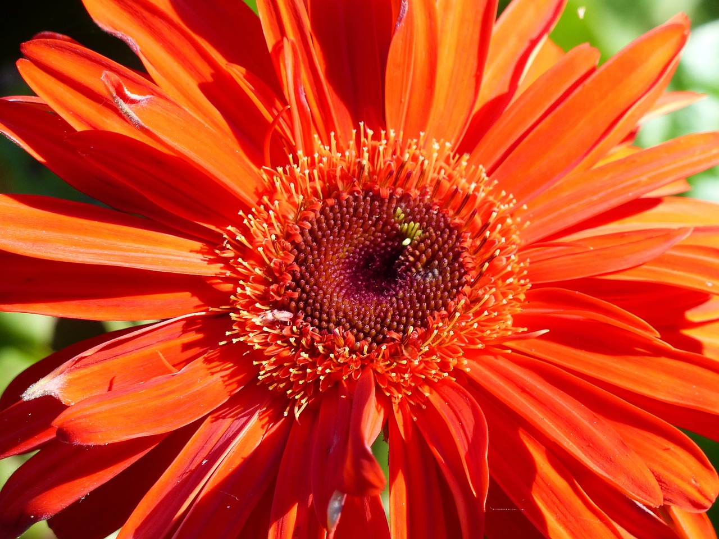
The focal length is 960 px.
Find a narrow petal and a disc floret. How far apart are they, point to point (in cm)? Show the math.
Narrow petal: at (132, 110), depth ≈ 10.9 cm
Disc floret: at (373, 268), depth ≈ 12.9 cm
Gap in the image plane ≈ 3.3 cm
Depth gap = 12.9 - 10.9 = 2.0 cm
Straight-line distance = √(gap in the image plane² + depth gap²) = √(3.3² + 2.0²) = 3.9 cm
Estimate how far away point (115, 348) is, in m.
0.111
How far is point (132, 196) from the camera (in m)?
0.117
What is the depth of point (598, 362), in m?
0.115
